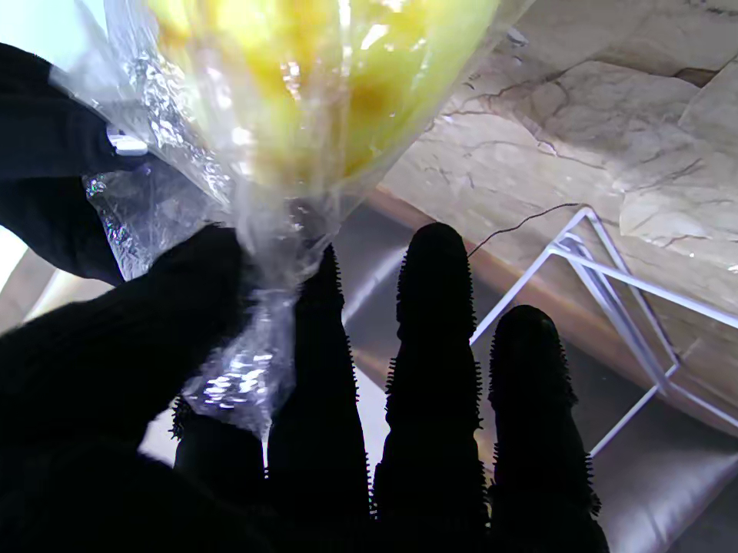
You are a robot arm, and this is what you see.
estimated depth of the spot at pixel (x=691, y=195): 17.9 cm.
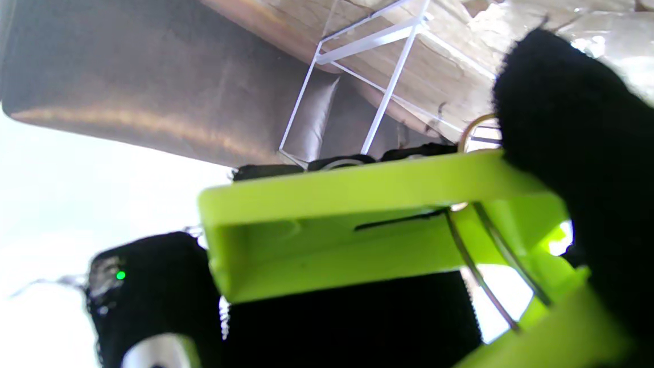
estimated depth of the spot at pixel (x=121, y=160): 35.2 cm.
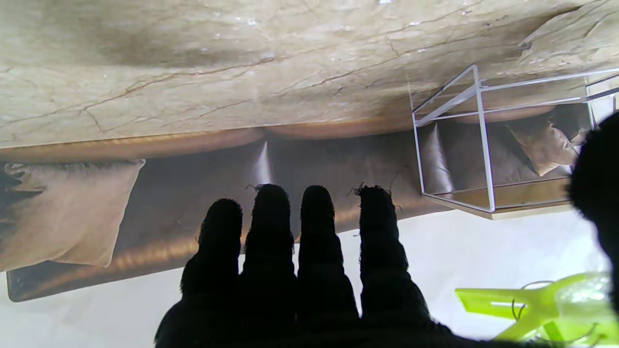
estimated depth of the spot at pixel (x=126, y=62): 20.3 cm.
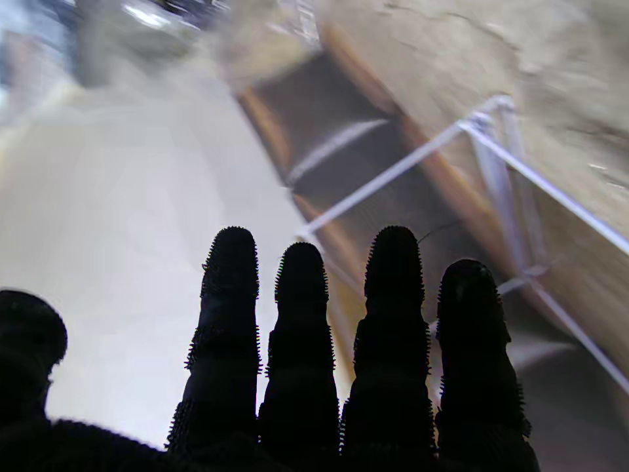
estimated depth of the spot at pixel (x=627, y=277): 25.0 cm.
